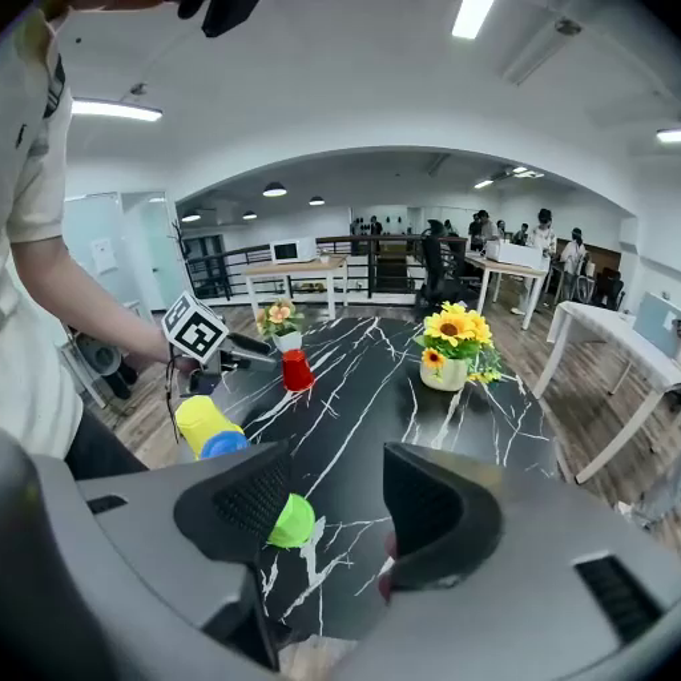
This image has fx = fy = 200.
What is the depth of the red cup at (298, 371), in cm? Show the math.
Real size ≈ 9.2 cm
Edge pixels: (298, 350), (298, 390)
Size in pixels = 390 − 350 = 40 px
Distance from the camera = focal length × real size ÷ size in pixels = 200 × 9.2 ÷ 40 = 46.0 cm
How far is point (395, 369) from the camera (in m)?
0.491
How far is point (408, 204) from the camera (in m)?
4.078
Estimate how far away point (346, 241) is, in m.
2.676
